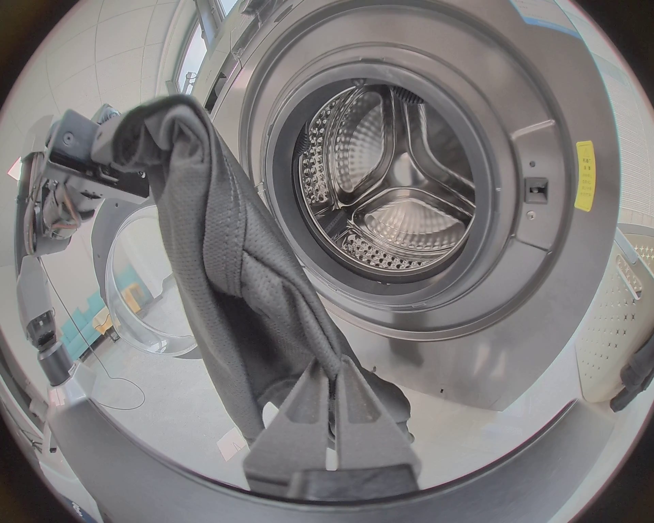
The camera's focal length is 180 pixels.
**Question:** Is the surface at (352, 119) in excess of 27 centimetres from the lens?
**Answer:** yep

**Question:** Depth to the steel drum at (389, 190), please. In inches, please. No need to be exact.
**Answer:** 18 inches

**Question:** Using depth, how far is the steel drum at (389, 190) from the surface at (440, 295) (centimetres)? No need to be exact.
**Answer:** 35 centimetres

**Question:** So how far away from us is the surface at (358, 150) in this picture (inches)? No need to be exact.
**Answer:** 18 inches

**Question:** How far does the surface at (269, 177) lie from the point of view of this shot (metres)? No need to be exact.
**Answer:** 0.27 metres

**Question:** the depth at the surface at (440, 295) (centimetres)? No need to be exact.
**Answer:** 20 centimetres

